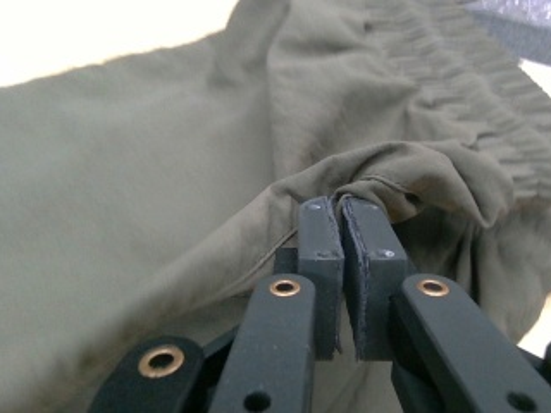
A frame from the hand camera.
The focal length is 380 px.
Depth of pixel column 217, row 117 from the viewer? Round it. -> 20 cm
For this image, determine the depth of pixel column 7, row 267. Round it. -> 18 cm
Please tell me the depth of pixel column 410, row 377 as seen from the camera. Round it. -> 6 cm
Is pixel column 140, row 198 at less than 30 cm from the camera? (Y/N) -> Y
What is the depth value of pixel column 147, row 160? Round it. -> 19 cm
